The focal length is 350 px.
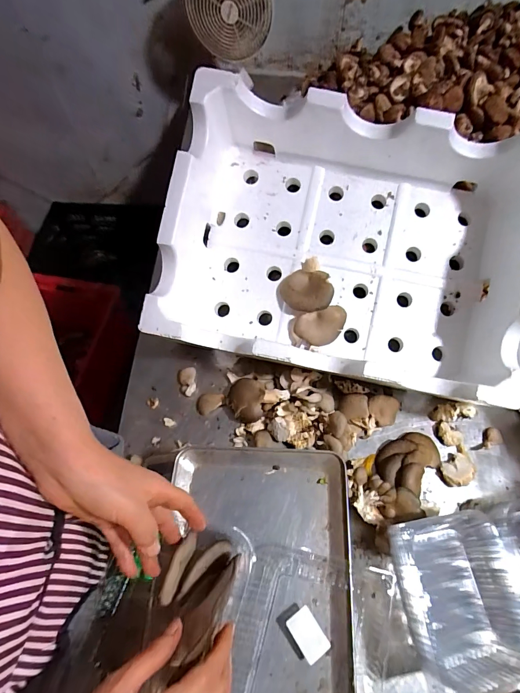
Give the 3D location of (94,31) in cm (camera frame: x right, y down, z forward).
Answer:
(-45.6, -87.9, 110.8)

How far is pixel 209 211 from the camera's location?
687mm

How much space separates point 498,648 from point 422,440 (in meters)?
0.288

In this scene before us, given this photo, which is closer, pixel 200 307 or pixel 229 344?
pixel 229 344

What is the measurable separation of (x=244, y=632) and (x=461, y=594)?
304 mm

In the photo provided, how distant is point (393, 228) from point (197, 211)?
364 mm

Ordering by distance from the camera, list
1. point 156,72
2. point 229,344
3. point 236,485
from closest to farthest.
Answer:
point 236,485 → point 229,344 → point 156,72

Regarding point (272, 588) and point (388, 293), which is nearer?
point (272, 588)

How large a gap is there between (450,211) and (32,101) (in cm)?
140.6

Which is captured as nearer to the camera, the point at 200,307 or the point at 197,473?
the point at 197,473

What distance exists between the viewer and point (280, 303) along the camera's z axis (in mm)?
664

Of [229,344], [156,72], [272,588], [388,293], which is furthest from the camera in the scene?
[156,72]

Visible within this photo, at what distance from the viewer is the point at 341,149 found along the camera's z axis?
2.095 ft

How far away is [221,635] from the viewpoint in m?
0.315

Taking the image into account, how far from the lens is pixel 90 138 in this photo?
1.368m

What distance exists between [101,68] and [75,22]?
0.340ft

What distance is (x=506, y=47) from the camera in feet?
2.500

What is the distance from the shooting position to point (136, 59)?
113.1 cm

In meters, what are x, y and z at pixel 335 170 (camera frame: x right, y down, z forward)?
(0.146, -0.329, 0.674)

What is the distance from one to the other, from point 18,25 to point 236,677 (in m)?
1.623

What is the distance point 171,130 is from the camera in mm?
1264

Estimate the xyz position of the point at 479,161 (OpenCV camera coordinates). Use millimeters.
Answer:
(367, -305, 571)

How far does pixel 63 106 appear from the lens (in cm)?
130.6
